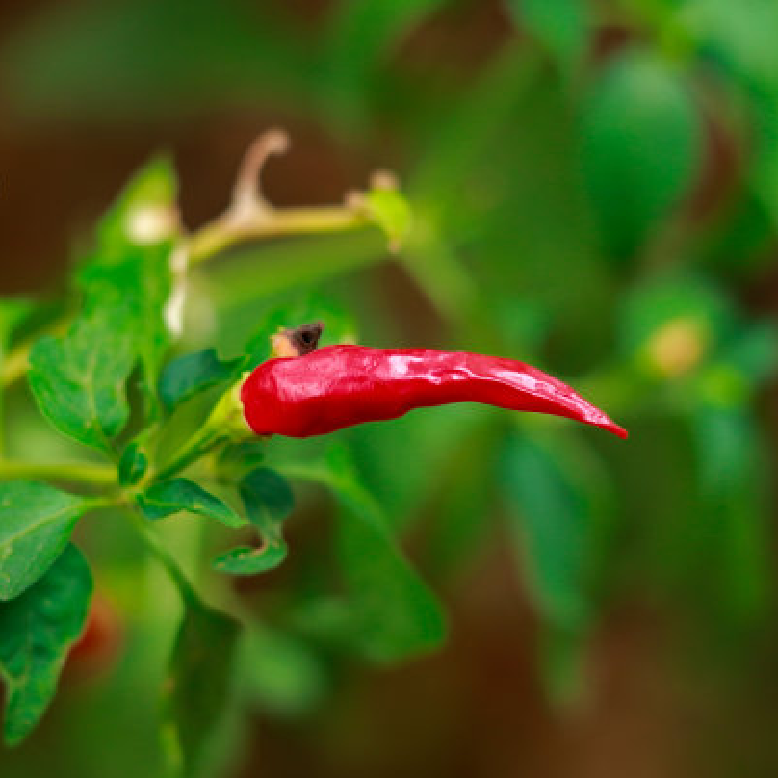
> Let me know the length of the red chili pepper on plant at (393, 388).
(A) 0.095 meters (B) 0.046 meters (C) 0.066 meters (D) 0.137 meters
(B) 0.046 meters
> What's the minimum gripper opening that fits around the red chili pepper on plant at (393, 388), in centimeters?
0.8 centimeters
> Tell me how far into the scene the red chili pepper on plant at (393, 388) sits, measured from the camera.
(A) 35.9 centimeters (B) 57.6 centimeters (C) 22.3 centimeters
(C) 22.3 centimeters
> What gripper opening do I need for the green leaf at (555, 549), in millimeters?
15 millimeters
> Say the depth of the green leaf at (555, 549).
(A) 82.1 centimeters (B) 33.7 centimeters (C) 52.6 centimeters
(B) 33.7 centimeters
